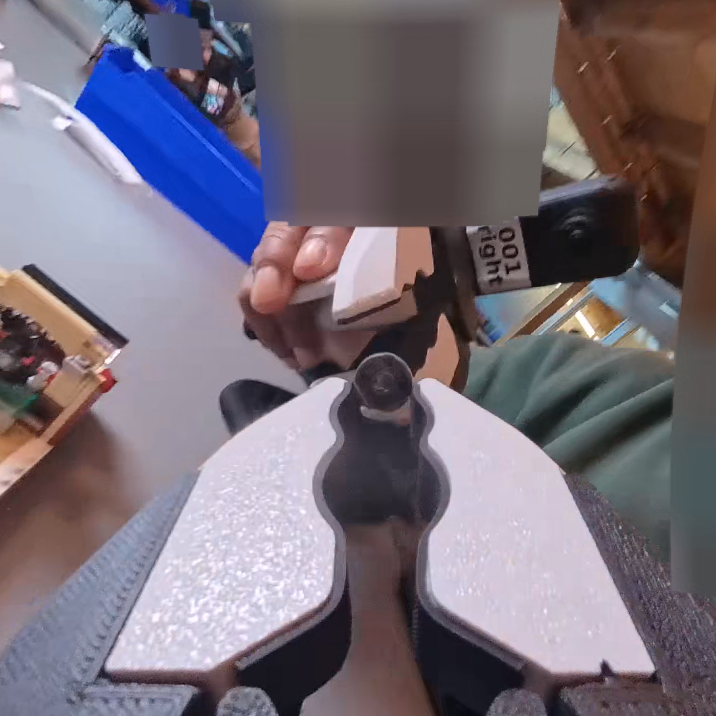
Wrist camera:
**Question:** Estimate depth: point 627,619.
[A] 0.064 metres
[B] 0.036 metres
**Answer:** [A] 0.064 metres

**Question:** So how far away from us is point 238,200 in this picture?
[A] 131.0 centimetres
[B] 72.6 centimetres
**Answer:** [B] 72.6 centimetres

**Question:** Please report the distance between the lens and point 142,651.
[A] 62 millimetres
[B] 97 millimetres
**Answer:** [A] 62 millimetres

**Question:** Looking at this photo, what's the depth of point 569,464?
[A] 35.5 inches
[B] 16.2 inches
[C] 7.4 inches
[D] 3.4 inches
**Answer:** [B] 16.2 inches

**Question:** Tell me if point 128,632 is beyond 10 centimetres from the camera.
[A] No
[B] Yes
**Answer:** [A] No

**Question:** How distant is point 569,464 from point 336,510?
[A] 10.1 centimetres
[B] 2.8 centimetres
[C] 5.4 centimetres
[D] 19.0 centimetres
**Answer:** [D] 19.0 centimetres

